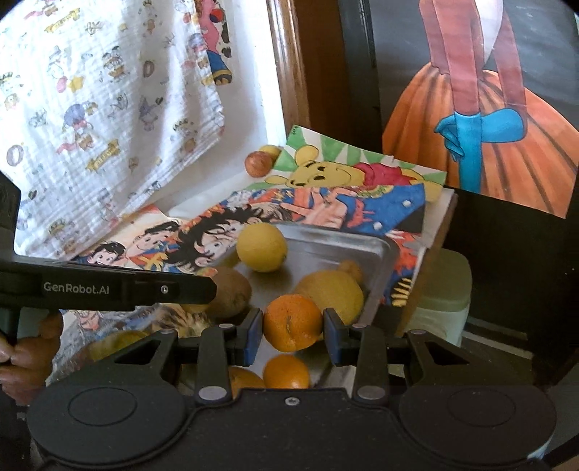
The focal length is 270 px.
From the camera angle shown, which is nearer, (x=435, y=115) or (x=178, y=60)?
(x=178, y=60)

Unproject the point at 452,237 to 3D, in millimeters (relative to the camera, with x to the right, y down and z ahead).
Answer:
(496, -38, 735)

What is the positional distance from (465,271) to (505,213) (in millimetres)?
214

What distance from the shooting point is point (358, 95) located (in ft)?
2.246

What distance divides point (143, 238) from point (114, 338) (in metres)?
0.298

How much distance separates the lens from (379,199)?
35.7cm

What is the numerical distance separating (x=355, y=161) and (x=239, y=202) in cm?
27.5

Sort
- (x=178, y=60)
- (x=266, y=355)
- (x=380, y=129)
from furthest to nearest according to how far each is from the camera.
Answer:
(x=380, y=129)
(x=178, y=60)
(x=266, y=355)

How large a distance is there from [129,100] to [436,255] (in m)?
0.547

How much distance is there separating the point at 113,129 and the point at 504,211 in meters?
0.935

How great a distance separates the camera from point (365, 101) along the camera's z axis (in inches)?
26.88

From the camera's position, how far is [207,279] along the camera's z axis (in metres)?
0.178

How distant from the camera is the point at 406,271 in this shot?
273 millimetres

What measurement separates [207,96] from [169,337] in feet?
1.825

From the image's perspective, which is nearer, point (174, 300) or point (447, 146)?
point (174, 300)

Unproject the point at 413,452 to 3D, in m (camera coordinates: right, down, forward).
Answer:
(0.023, 0.038, 0.036)

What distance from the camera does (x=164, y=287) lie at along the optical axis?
0.147 metres

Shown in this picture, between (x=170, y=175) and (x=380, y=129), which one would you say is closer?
(x=170, y=175)

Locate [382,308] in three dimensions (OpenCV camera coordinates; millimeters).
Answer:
(85, 55, 241)

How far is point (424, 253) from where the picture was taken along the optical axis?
30.4 cm

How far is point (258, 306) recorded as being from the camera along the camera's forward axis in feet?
0.890

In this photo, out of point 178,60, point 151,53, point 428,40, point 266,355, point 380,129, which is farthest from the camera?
point 380,129

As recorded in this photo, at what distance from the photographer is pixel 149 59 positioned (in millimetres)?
366
